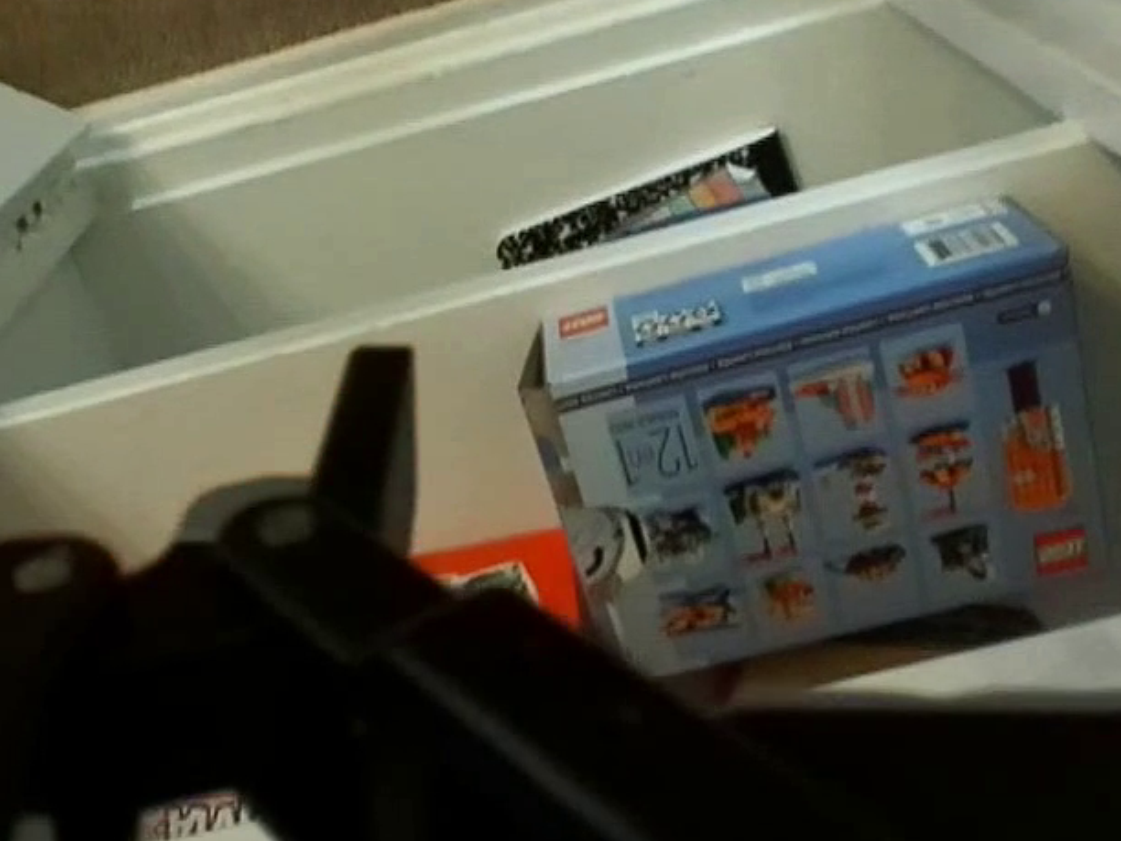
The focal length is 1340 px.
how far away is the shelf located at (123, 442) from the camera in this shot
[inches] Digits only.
22.2
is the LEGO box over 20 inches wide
no
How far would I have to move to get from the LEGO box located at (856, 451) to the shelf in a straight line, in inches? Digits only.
11.8
